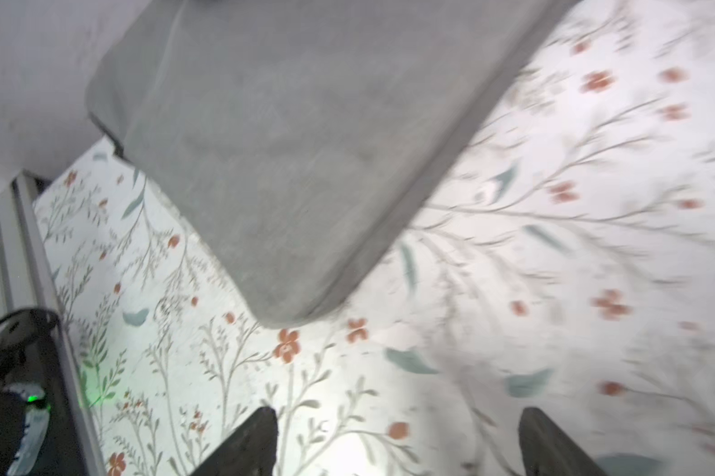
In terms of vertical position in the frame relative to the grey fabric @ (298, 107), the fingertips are further down.
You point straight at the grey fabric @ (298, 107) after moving 67 millimeters left and 80 millimeters up.
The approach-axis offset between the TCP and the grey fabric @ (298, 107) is 155 millimeters.
